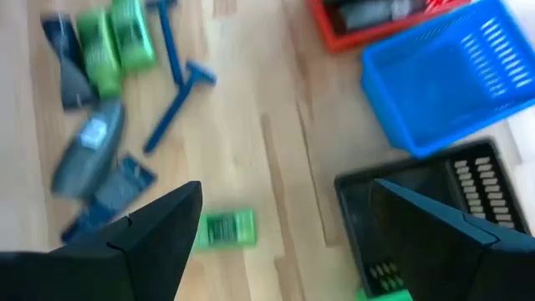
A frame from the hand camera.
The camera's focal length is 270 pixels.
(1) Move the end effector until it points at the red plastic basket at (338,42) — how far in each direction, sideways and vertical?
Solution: Right: 60 mm, up: 61 mm
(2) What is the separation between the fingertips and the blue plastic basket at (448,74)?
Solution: ~302 mm
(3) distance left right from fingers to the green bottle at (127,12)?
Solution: Left: 166 mm
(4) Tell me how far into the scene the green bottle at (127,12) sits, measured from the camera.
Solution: ~301 mm
